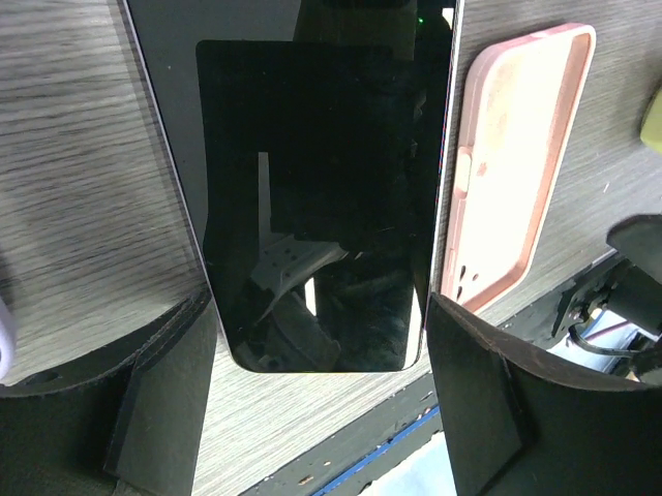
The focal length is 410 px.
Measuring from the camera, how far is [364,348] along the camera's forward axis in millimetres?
154

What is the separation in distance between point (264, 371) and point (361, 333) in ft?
0.14

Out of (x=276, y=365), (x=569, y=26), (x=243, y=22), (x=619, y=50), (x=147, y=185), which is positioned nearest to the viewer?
(x=243, y=22)

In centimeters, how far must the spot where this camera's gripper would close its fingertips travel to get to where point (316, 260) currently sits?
2.3

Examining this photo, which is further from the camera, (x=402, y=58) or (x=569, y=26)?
(x=569, y=26)

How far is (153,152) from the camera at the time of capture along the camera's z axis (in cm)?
11.6

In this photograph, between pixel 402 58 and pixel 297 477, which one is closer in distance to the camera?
pixel 402 58

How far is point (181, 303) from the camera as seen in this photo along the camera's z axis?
0.12 metres

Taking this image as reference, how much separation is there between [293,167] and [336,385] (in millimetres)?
158

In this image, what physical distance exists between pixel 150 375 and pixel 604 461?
0.08 meters

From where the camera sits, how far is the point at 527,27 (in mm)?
179

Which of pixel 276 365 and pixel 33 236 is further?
pixel 276 365

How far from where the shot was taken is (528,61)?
186 mm

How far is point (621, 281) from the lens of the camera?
0.42 m

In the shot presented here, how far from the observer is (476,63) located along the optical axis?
16.6 cm

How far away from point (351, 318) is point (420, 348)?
0.03 m

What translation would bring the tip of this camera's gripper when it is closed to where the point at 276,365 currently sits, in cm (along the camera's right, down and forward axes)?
(-1.8, 2.6, 0.7)

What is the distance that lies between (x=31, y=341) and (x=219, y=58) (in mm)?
101

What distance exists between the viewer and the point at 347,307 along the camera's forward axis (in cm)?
14.3

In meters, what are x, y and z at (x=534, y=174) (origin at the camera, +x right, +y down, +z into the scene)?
(0.120, -0.045, 0.239)

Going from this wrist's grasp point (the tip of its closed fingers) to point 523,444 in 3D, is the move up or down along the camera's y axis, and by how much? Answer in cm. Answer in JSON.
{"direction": "down", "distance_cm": 1.7}

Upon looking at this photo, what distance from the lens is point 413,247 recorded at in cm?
13.2

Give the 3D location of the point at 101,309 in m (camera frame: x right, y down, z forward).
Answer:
(-0.074, 0.019, 0.130)

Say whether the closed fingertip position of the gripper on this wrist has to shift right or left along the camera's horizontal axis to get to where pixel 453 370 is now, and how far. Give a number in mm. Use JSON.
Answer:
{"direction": "right", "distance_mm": 37}

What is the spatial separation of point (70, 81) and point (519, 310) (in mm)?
350

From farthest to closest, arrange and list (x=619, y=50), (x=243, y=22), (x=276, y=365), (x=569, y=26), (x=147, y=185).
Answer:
(x=619, y=50), (x=569, y=26), (x=276, y=365), (x=147, y=185), (x=243, y=22)

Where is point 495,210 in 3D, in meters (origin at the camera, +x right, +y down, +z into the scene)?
(0.095, -0.023, 0.235)
